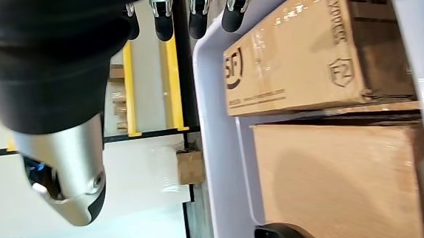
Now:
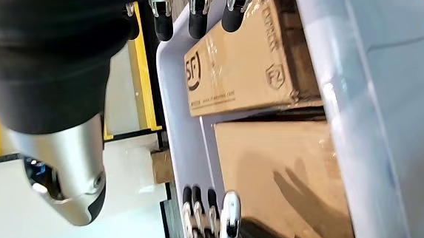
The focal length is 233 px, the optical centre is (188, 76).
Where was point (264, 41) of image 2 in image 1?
[328, 33]
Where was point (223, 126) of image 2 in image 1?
[264, 127]
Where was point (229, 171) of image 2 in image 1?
[268, 177]
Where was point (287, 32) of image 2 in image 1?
[357, 23]
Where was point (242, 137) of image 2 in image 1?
[287, 140]
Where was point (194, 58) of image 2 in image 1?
[236, 54]
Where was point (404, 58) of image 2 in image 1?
out of view
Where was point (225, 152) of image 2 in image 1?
[265, 156]
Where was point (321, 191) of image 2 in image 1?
[387, 204]
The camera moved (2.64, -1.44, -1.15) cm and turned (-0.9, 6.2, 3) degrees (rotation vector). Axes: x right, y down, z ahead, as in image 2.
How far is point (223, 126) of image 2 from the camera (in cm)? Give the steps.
Match in image 1: (264, 127)
Lens distortion: small
Corrected for the turn = (264, 127) rotated by (0.9, -6.2, -3) degrees = (239, 118)
Parallax in x = 239 - 223 = 16 px
Pixels from centre = 239 - 188 = 51 px
Depth = (focal length * move right - pixels from centre * move ahead) / parallax = (233 * 2.64 - 51 * (-1.15)) / 16 = (615.12 - (-58.65)) / 16 = 673.77 / 16 = 42.1 cm
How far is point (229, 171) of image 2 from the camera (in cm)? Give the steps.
Match in image 1: (268, 177)
Lens distortion: small
Corrected for the turn = (268, 177) rotated by (0.9, -6.2, -3) degrees = (245, 166)
Parallax in x = 245 - 229 = 16 px
Pixels from centre = 245 - 188 = 57 px
Depth = (focal length * move right - pixels from centre * move ahead) / parallax = (233 * 2.64 - 57 * (-1.15)) / 16 = (615.12 - (-65.55)) / 16 = 680.67 / 16 = 42.5 cm
